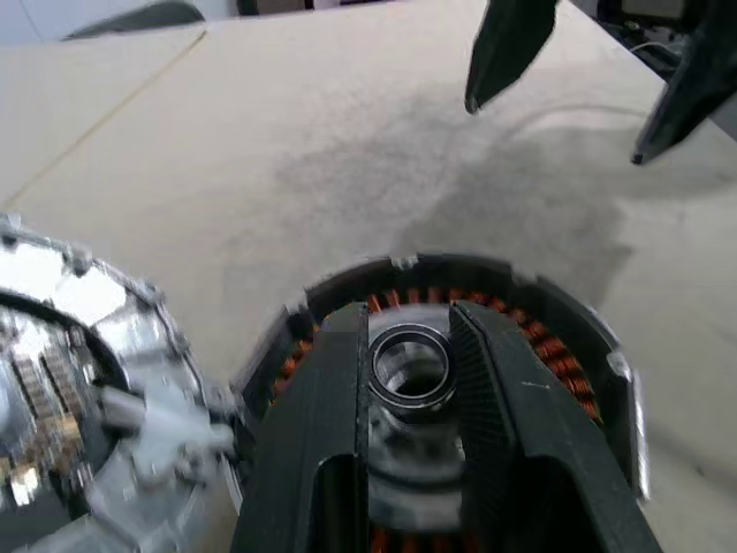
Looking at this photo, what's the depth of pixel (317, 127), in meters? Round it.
0.28
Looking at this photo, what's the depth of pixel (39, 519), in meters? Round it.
0.08
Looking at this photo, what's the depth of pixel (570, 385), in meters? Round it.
0.11
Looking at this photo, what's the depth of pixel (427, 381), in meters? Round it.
0.10
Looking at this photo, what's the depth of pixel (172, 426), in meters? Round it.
0.10
